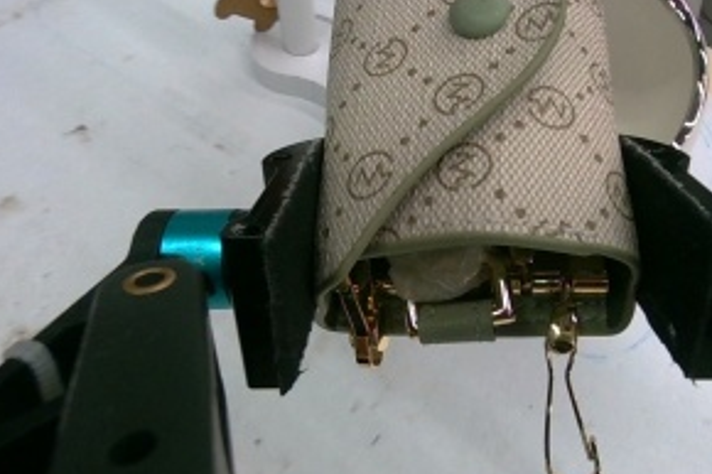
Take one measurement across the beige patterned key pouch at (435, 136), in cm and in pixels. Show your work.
True size ~ 4.8 cm
Endpoints: (327, 136), (615, 136)
Size in pixels = 615 - 327 = 288 px
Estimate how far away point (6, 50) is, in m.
0.31
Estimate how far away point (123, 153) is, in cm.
27.4
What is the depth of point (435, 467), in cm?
20.0
